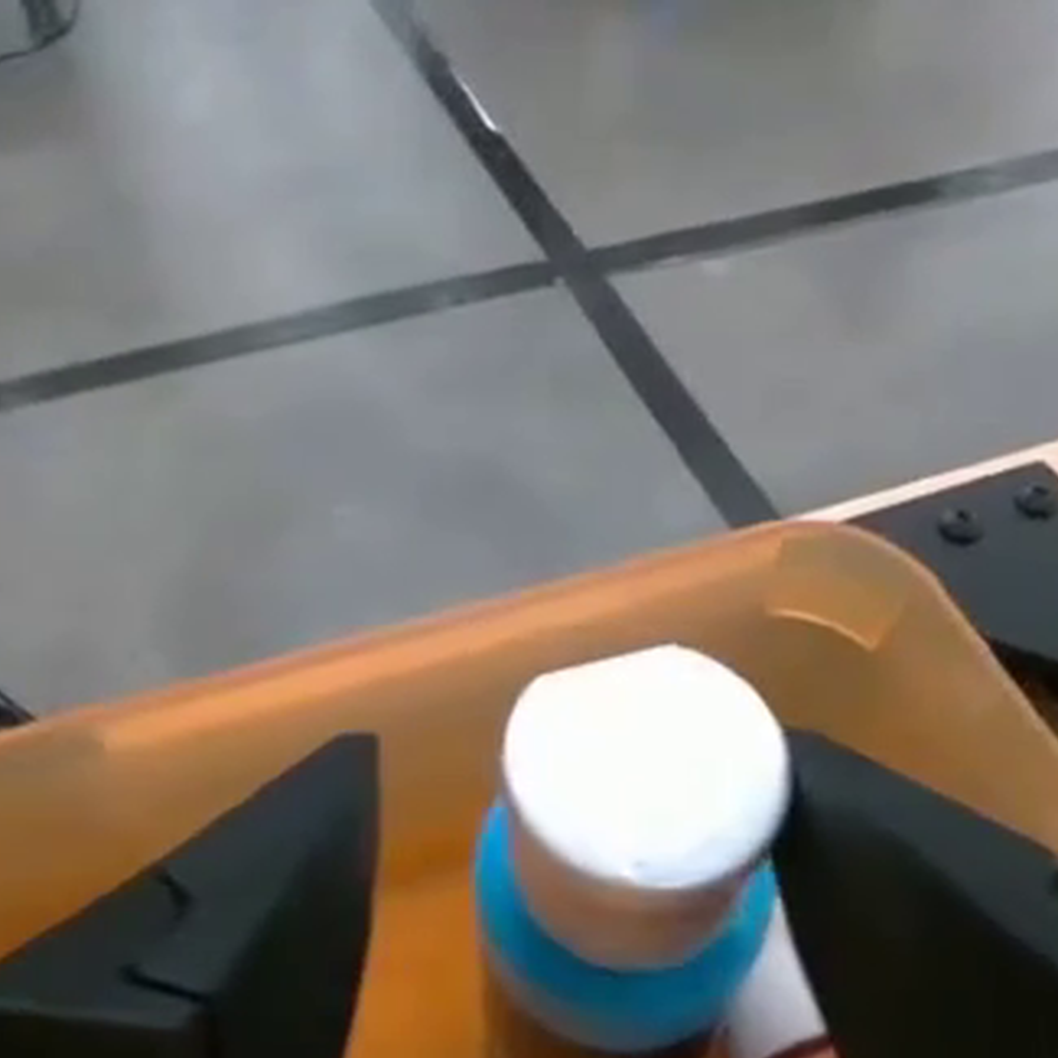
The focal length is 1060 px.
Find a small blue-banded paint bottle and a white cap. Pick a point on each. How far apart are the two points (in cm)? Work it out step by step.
Small blue-banded paint bottle: at (623, 880), depth ≈ 10.0 cm
White cap: at (646, 743), depth ≈ 10.8 cm
Offset in the image plane ≈ 1.2 cm
Depth offset = 10.8 - 10.0 = 0.8 cm
Distance = √(offset in the image plane² + depth offset²) = √(1.2² + 0.8²) = 1.4 cm
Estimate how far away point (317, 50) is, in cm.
237.5
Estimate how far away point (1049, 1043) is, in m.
0.062
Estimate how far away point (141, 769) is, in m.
0.162
